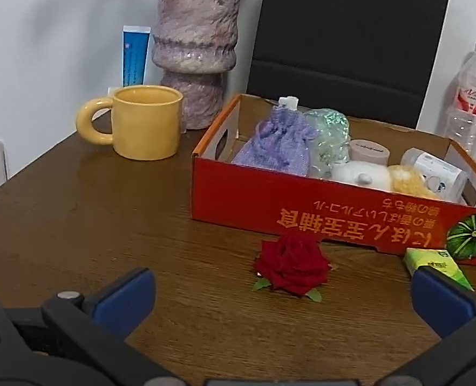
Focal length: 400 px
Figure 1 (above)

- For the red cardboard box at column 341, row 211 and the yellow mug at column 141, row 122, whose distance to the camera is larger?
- The yellow mug, by depth.
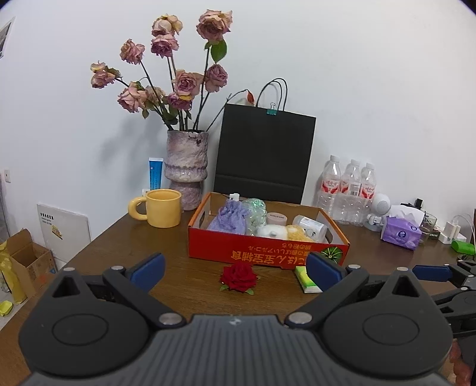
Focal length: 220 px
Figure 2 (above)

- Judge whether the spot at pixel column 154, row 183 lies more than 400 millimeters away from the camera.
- yes
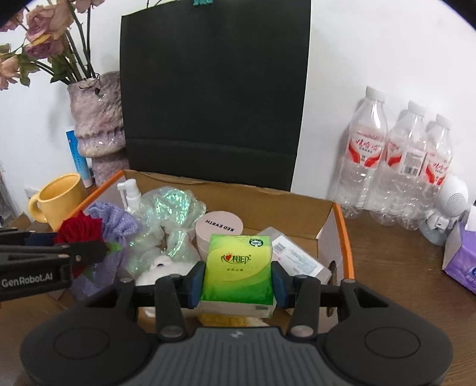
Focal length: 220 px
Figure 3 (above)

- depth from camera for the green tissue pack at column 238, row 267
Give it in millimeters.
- Approximately 138 millimeters.
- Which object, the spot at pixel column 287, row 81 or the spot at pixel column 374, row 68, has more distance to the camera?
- That would be the spot at pixel column 374, row 68.
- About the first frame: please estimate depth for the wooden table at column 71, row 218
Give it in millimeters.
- Roughly 382 millimeters from the viewpoint.
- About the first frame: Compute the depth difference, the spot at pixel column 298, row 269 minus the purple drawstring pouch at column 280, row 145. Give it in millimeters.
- Approximately -123 millimeters.
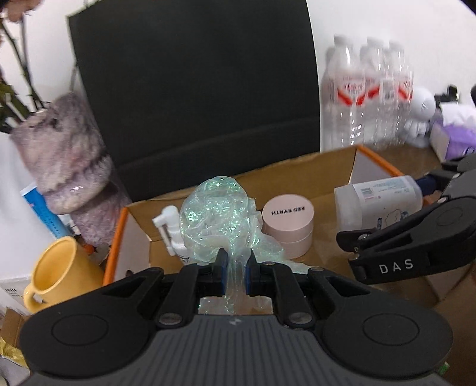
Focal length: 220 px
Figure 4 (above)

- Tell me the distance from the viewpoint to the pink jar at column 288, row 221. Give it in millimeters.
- That's 218 millimeters.
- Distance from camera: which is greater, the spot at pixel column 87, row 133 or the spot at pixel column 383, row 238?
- The farther one is the spot at pixel column 87, row 133.
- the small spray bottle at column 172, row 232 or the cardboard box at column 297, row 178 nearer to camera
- The small spray bottle is closer.
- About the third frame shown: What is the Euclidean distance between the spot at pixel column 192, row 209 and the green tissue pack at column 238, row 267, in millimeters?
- Around 133 millimeters, point to point.
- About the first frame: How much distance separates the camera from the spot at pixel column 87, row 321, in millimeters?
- 85 millimeters.
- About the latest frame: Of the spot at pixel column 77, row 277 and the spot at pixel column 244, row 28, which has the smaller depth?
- Closer: the spot at pixel column 244, row 28
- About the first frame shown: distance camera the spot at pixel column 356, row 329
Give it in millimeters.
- About 292 millimeters from the camera.
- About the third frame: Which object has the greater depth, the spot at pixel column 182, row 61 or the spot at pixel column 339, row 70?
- The spot at pixel column 339, row 70 is farther.
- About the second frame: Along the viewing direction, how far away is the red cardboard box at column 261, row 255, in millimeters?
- The depth is 420 millimeters.
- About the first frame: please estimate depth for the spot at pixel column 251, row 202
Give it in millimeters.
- Somewhere near 379 millimeters.
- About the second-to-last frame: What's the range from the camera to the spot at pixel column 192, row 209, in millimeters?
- It's about 254 millimeters away.
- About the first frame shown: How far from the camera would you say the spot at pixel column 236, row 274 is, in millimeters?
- 341 millimeters, roughly.
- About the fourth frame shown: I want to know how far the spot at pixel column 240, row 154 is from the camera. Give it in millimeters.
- Looks like 253 millimeters.
